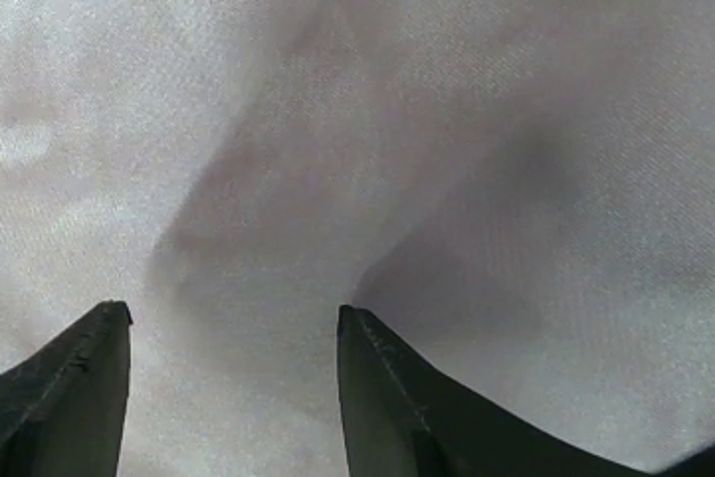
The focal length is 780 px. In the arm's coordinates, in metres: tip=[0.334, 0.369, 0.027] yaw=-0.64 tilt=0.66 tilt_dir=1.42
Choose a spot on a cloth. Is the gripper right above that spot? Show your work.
Cloth: at (482, 50)
Where the gripper would land: (248, 306)
Gap right in the image: about 0.042 m
Gap up in the image: about 0.052 m
Image right, in the arm's axes = (cos(yaw), sin(yaw)) = (cos(-0.64), sin(-0.64)) = (0.802, -0.597)
Image up, in the arm's axes = (-sin(yaw), cos(yaw)) = (0.597, 0.802)
Move = gap right * image right + gap up * image up = 0.042 * (0.802, -0.597) + 0.052 * (0.597, 0.802) = (0.065, 0.017) m
Target = tip + move = (0.334, 0.369) + (0.065, 0.017) = (0.399, 0.386) m
Distance to move = sqrt(0.065^2 + 0.017^2) = 0.067 m
Lined up (within 0.02 m)? 0.067 >= 0.02, so no
